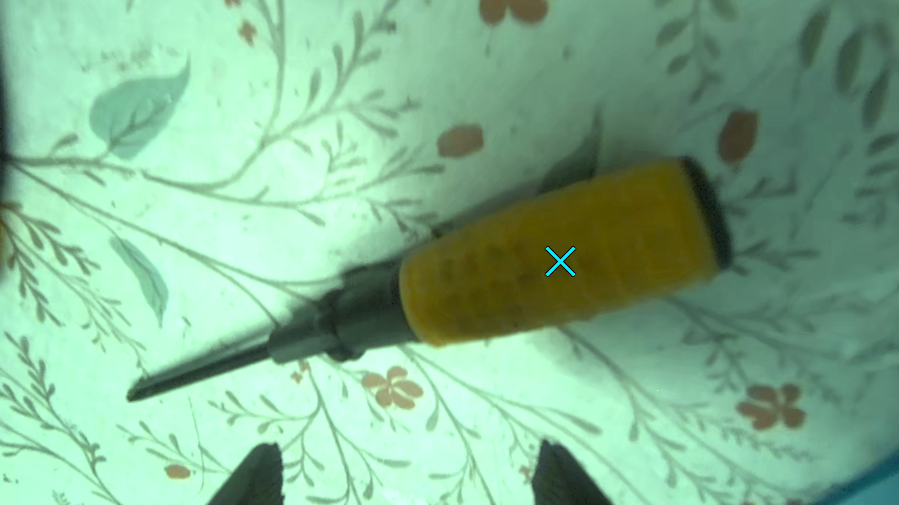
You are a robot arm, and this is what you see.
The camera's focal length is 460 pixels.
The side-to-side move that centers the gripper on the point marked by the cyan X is 27 millimetres right.
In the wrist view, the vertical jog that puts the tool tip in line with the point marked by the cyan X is 44 millimetres up.
